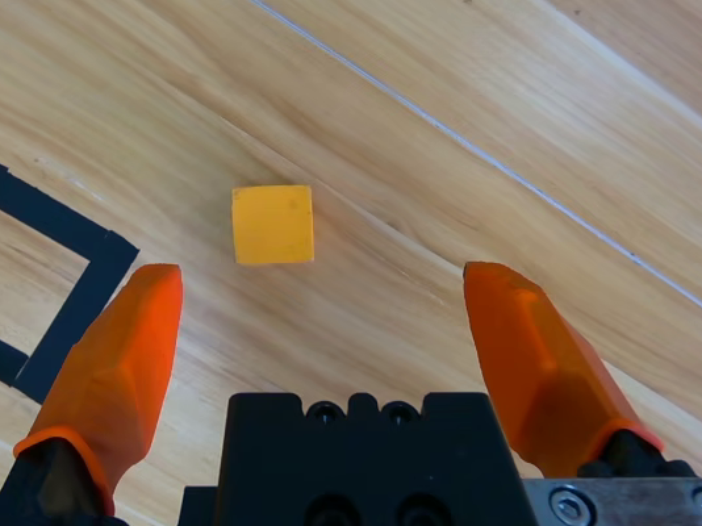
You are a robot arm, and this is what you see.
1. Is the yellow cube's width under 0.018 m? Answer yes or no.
no
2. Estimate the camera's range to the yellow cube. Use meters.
0.259 m
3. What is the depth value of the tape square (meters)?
0.282 m
